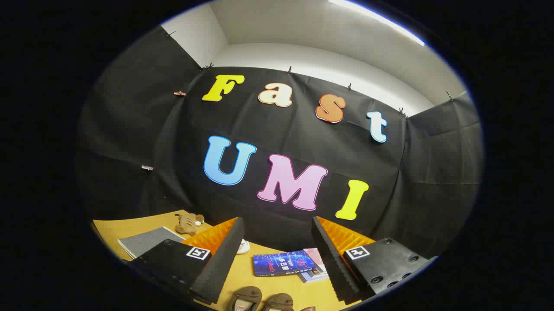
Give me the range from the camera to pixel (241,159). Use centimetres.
Somewhere near 85.8 centimetres.
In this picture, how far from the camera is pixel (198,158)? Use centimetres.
The camera is 88.2 centimetres from pixel (198,158).
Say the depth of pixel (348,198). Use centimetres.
Depth: 80.0 centimetres.
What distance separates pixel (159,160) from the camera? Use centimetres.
83.6 centimetres or so.
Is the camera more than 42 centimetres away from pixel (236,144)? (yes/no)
Yes.
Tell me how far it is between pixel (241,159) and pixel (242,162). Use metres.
They're about 0.026 metres apart.
